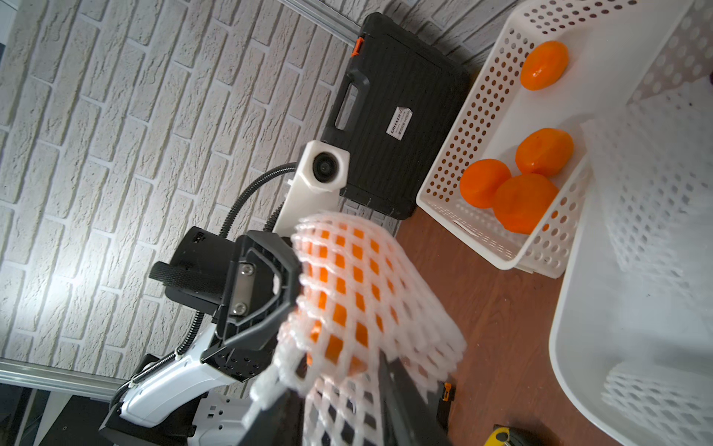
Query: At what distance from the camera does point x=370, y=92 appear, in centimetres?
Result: 55.1 cm from the camera.
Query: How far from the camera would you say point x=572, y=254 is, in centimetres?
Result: The depth is 23.4 cm.
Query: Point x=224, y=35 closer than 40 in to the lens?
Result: Yes.
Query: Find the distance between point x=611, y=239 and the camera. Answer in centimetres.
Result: I'd estimate 22.2 cm.
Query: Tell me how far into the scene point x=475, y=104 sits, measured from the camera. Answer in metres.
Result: It's 0.441 m away.
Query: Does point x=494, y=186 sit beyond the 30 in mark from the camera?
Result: No.
